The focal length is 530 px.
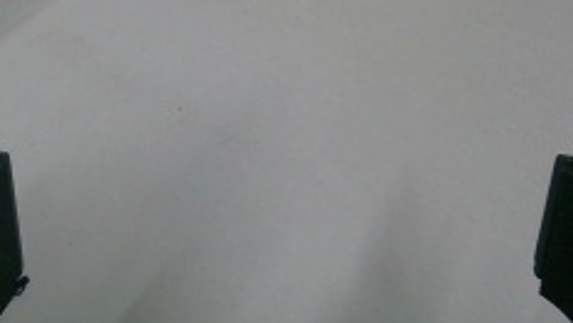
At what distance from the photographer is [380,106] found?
0.173 m

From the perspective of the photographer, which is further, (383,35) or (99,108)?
(383,35)

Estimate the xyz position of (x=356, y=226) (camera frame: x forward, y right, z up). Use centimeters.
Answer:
(14.6, 1.8, -1.7)

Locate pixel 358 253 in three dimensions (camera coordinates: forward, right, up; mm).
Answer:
(141, 18, -24)

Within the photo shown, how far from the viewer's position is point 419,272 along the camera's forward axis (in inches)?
5.56

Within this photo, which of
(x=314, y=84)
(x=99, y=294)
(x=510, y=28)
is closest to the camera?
(x=99, y=294)

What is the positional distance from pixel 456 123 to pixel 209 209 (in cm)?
8.5

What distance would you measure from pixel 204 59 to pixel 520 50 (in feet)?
0.381

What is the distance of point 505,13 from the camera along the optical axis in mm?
214

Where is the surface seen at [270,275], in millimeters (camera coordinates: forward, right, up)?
(133, -4, -28)

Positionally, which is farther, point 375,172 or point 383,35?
point 383,35

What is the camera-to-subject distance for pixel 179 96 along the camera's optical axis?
162mm

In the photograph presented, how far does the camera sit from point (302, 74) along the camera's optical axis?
6.93 inches

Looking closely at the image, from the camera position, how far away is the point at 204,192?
144mm

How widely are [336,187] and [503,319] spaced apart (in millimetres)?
52

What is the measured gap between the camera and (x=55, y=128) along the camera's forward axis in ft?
0.481

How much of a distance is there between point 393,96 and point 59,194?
0.352 feet

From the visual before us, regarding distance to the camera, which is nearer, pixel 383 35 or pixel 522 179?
pixel 522 179

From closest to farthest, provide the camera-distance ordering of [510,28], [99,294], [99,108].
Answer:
[99,294]
[99,108]
[510,28]

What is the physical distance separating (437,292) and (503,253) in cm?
2.4

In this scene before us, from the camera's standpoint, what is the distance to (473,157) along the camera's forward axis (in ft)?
0.548

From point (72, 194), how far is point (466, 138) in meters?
0.119

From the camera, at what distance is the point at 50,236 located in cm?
12.8
